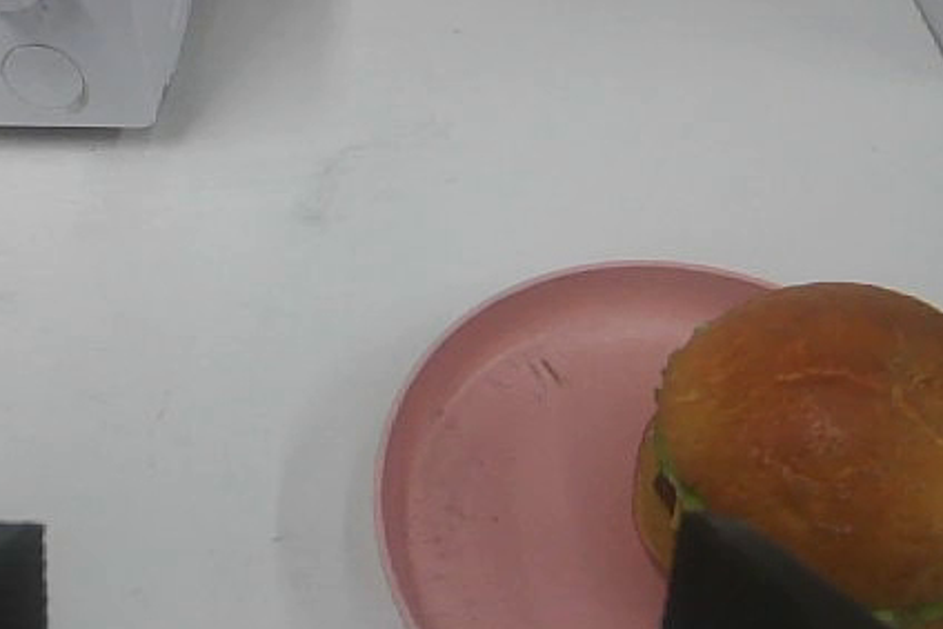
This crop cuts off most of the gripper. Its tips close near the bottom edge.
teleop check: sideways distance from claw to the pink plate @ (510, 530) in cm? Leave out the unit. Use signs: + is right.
5.9
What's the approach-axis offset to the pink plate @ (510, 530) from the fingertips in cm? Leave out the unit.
23.5
